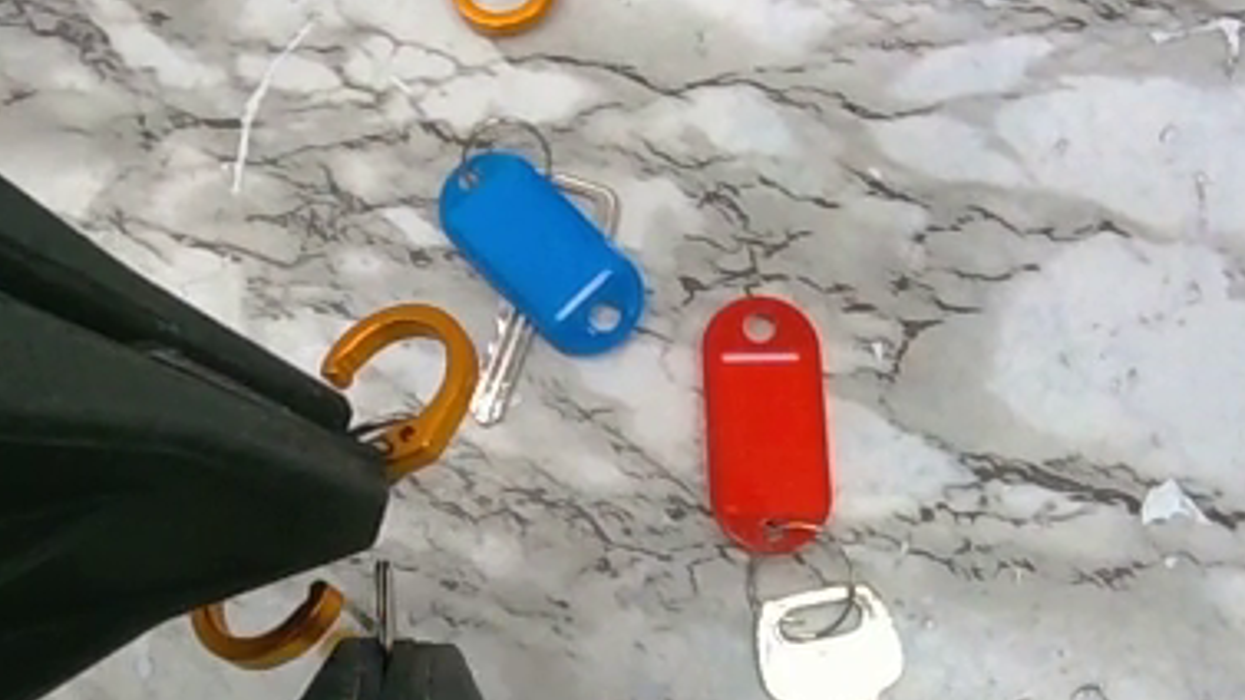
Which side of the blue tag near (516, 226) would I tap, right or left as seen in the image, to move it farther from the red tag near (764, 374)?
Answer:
right
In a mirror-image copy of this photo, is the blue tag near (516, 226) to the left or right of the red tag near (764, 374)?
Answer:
right
